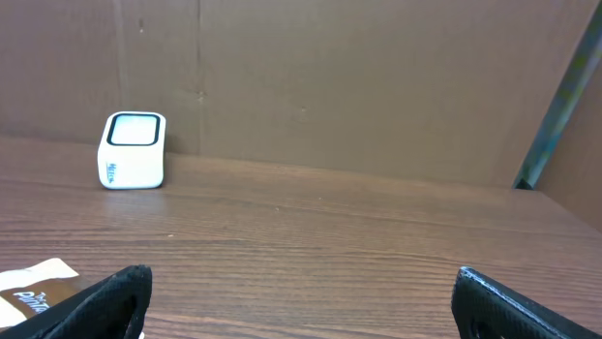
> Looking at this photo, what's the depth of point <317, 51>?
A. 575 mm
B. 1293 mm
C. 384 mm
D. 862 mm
A.
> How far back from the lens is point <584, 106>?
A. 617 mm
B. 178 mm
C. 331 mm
A.
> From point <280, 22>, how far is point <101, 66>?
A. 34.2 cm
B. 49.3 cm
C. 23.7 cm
A.
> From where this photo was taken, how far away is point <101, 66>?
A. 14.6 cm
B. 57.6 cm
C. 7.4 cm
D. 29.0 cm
B.
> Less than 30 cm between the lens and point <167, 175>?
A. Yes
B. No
B.
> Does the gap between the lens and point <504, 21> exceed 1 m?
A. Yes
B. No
B.
